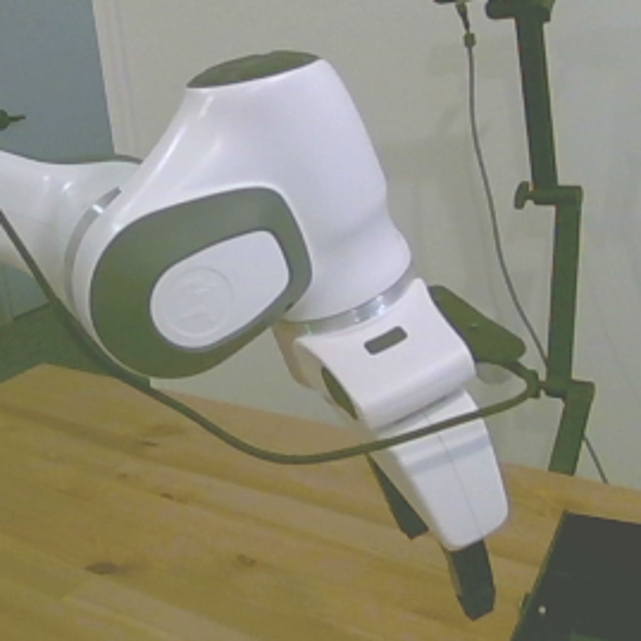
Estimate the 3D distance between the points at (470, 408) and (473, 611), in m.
0.162
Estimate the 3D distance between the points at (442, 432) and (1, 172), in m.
0.269
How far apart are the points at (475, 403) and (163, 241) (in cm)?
17.4
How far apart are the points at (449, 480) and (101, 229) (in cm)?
20.7
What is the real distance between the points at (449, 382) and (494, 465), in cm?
4.8
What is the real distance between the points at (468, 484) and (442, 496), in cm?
1.4
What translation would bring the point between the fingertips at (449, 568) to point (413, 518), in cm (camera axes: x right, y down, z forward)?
-1.5, -2.3, 3.2
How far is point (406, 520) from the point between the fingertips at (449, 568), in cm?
4.3
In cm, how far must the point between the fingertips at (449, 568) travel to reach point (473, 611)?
5.1
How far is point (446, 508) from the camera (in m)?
0.458
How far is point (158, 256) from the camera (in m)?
0.425
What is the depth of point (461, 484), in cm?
45.6
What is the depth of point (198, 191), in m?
0.441
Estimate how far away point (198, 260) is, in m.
0.429
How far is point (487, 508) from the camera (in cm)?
46.1
